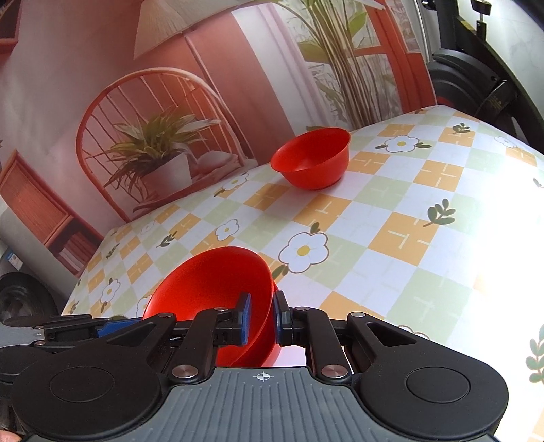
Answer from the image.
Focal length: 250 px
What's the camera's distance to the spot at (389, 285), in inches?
Maybe 7.7 in.

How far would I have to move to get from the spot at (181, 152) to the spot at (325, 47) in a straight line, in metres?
Looks like 0.423 m.

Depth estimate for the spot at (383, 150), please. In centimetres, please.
Looks like 33.2 cm.

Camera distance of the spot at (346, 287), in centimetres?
It's roughly 21.5 cm from the lens.

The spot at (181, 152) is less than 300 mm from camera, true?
no

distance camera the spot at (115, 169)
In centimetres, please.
56.7 cm or so.

